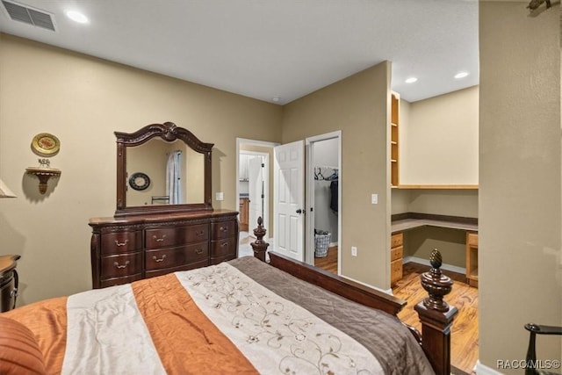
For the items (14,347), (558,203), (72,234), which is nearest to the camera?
(14,347)

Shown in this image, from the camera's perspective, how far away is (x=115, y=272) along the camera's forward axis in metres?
2.39

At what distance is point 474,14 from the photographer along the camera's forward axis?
2055mm

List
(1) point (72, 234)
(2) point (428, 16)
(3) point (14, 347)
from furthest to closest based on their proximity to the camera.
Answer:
(1) point (72, 234), (2) point (428, 16), (3) point (14, 347)

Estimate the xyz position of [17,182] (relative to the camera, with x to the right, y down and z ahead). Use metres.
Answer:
(-2.62, -0.05, 2.39)

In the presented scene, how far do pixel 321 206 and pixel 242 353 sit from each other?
4.50 meters

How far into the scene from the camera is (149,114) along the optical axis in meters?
3.13

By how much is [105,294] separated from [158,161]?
2118 mm

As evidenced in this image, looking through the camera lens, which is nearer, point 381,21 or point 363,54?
point 381,21

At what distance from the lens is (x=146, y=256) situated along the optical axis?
257 centimetres

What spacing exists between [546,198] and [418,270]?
280cm

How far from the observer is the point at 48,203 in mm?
2531

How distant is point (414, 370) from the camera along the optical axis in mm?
950

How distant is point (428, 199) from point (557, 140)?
2925mm

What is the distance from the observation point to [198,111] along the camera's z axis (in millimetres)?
3533

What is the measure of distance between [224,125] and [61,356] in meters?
3.33

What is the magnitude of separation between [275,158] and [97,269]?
9.79 ft

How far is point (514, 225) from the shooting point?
1587 millimetres

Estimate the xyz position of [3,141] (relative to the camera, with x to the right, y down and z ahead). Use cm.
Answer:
(-269, -44, 233)

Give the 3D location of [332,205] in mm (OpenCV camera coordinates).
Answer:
(1119, 382, 5246)

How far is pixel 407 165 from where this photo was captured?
4.26m

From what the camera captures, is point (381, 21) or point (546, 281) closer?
point (546, 281)
